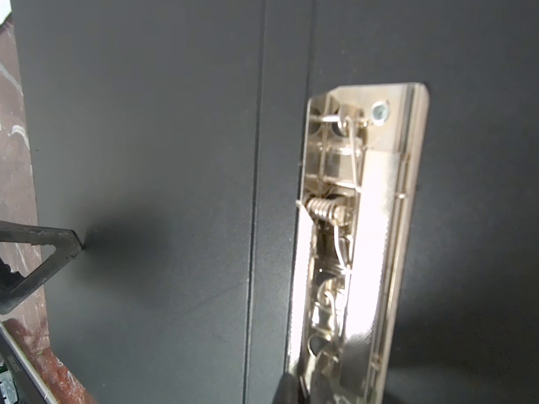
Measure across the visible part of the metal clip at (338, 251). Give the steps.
True size ≈ 3.4 cm
Edges: (296, 245), (403, 262)
Size in the image = sqrt((403 - 296)^2 + (262 - 245)^2) = 108 px
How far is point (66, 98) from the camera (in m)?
0.182
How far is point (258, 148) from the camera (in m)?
0.104
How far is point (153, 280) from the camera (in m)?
0.152
